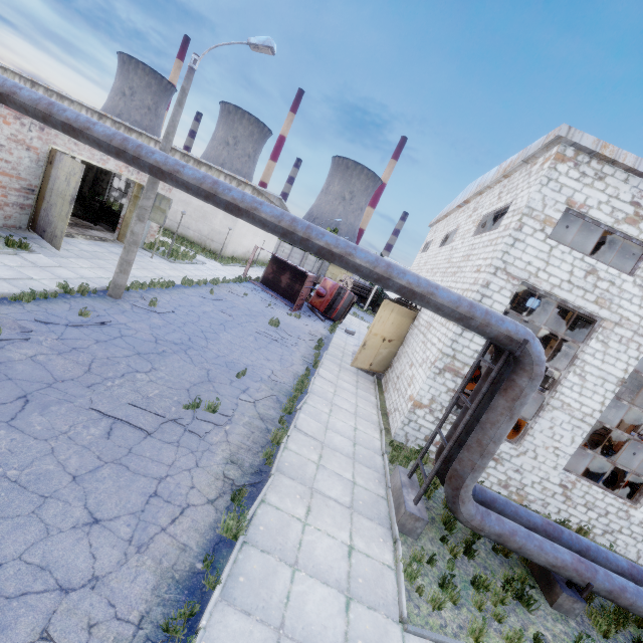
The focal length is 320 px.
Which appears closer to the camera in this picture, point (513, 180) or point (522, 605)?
point (522, 605)

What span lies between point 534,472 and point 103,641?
12768 mm

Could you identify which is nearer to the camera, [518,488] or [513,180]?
[518,488]

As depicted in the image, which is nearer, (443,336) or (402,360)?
(443,336)

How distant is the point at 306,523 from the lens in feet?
21.1

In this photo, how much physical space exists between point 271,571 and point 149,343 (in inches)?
304

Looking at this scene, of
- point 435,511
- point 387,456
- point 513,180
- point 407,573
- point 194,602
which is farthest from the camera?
point 513,180

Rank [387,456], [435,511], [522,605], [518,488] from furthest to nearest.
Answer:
1. [518,488]
2. [387,456]
3. [435,511]
4. [522,605]

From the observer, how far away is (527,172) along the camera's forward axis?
37.3ft

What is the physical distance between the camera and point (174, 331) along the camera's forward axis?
1201 cm

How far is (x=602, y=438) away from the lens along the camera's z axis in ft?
76.4

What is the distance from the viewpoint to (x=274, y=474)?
732 centimetres

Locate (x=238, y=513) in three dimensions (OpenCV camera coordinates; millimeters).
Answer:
(-1432, 3324, 5555)

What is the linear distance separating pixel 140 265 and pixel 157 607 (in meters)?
17.3

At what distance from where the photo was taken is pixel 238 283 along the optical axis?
25.2 m

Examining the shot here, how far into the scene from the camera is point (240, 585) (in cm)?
481

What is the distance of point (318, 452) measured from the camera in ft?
29.2

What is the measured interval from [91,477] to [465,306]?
7437mm

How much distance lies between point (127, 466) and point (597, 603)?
1178 centimetres

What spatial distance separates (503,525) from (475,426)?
215 cm

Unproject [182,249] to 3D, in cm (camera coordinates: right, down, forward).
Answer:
(-1221, -630, 2820)

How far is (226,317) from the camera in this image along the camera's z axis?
53.1ft

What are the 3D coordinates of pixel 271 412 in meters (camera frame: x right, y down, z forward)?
(-1.51, 2.76, 9.76)
